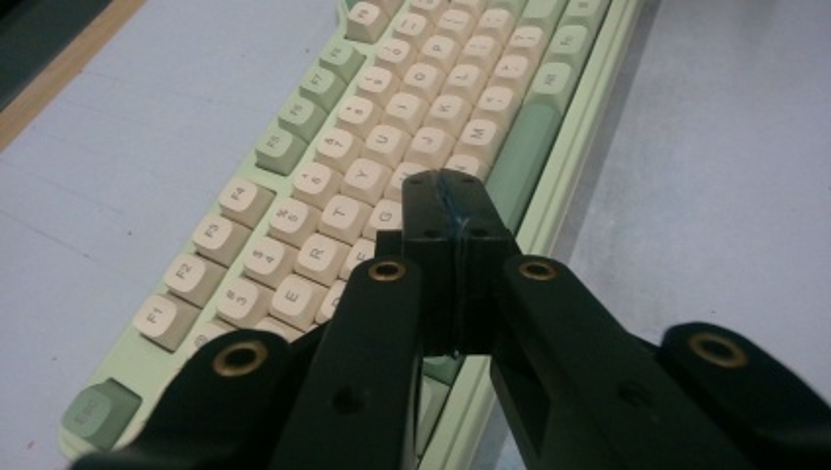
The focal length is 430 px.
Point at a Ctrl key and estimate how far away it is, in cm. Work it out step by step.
Location: (98, 414)
Edges: (77, 397), (125, 428)
Span in the image = √((125 - 77)² + (428 - 397)²) = 57 px
Actual span ≈ 2.0 cm
Depth = focal length × actual span / span in the image = 430 × 2.0 / 57 = 15.1 cm
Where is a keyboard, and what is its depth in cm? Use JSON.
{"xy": [459, 85], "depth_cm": 18.8}
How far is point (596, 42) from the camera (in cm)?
19.2
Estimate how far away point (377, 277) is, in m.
0.078
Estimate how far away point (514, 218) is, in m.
0.157
